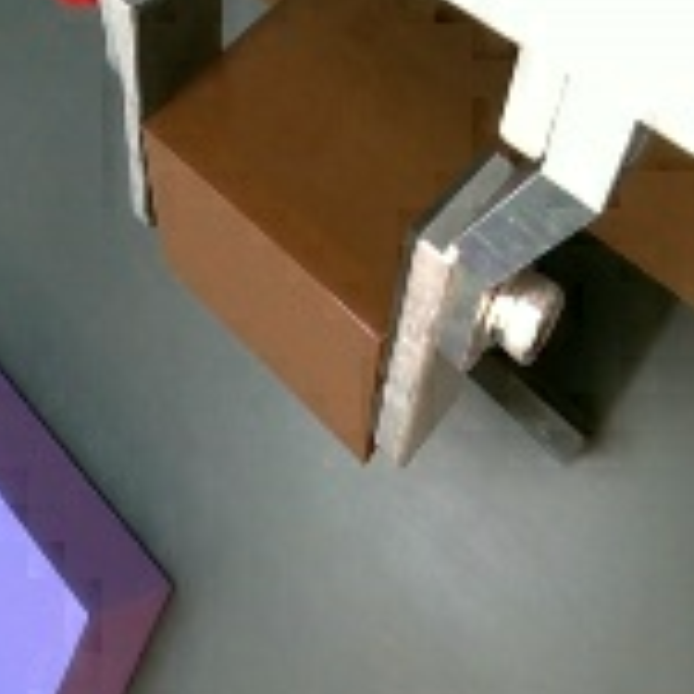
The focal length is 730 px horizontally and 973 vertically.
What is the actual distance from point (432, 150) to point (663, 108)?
0.085 metres

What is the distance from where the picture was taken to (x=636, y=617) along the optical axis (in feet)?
0.723

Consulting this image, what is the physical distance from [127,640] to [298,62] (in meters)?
0.171

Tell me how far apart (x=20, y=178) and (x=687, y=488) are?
27.4 cm

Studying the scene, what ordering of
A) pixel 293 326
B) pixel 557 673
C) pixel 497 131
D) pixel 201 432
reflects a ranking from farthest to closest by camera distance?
pixel 201 432, pixel 557 673, pixel 497 131, pixel 293 326

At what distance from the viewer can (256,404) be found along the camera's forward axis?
26.7 cm

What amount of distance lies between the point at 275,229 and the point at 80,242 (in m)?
0.188

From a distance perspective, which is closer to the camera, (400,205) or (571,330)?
(400,205)

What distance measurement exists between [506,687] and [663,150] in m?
0.133

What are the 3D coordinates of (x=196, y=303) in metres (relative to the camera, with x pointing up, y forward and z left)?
(0.013, 0.278, 0.058)

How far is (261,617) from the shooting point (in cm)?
26.2

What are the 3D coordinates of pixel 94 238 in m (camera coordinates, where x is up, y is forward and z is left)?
(0.035, 0.297, 0.106)

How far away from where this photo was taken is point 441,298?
116 mm

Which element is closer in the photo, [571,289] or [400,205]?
[400,205]

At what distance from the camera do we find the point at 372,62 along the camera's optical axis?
173mm

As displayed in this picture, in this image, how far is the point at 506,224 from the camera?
0.110 meters

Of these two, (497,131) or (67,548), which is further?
(67,548)

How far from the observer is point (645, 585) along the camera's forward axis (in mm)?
220

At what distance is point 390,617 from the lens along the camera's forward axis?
0.804 ft

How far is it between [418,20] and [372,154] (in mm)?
41

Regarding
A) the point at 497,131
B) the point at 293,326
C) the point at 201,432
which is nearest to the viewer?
the point at 293,326

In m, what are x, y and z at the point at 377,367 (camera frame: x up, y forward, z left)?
(-0.003, 0.131, -0.005)

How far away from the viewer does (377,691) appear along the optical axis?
0.245 metres
